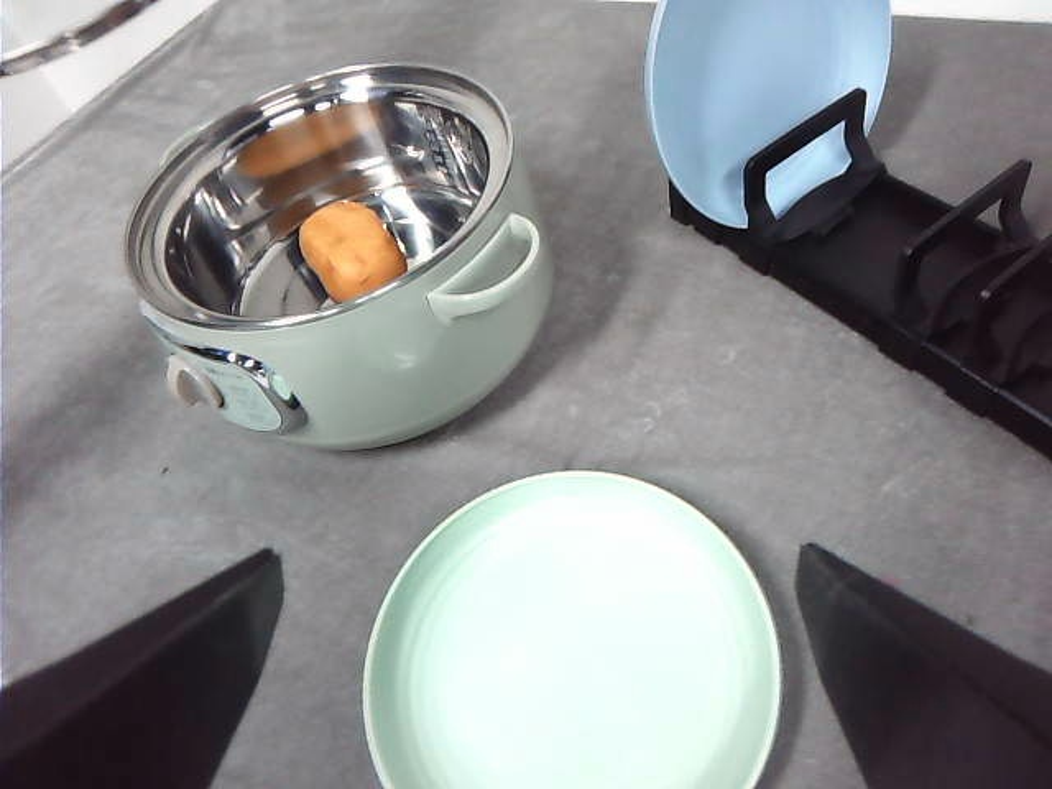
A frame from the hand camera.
depth of the steamer
Use inches. Leave out the unit.
16
Judging by the image, how wide do you think the steamer is (inches)? Leave out the unit.
9
